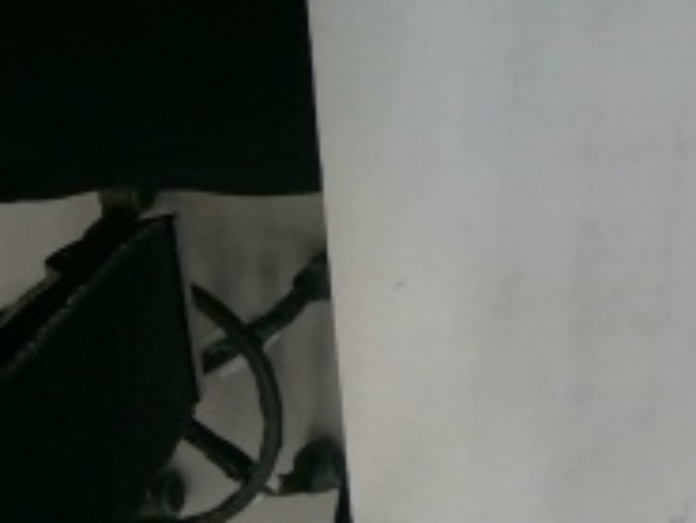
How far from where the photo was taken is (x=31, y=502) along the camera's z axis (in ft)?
0.25

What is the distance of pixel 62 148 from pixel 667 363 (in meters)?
0.24

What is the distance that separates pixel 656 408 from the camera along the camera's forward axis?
0.22 m

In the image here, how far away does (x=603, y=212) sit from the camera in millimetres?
209

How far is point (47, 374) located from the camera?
7.7 cm

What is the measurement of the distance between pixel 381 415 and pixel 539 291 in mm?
61

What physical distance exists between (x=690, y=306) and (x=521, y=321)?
4.6 centimetres

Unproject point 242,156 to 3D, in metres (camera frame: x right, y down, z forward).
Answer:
(-0.041, -0.044, 0.346)

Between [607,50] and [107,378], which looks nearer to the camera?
[107,378]

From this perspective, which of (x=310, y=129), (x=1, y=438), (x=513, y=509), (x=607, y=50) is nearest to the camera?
(x=1, y=438)

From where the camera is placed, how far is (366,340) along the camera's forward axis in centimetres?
23.8

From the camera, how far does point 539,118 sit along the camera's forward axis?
20.5 centimetres

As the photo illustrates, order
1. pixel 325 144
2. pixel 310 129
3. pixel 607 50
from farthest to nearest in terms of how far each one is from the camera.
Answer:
pixel 310 129, pixel 325 144, pixel 607 50

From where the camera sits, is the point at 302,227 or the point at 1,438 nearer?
the point at 1,438

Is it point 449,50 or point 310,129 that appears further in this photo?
point 310,129

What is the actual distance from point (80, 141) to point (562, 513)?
0.23m

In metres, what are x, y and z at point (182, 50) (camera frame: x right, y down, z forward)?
(-0.060, -0.078, 0.311)

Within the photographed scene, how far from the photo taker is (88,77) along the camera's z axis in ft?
1.05

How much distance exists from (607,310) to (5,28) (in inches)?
9.28

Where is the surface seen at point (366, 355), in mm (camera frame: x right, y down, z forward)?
(6, 27, 240)

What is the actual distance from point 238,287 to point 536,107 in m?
0.81

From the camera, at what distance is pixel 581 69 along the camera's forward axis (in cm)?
19.8

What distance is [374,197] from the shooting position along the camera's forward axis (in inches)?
8.79
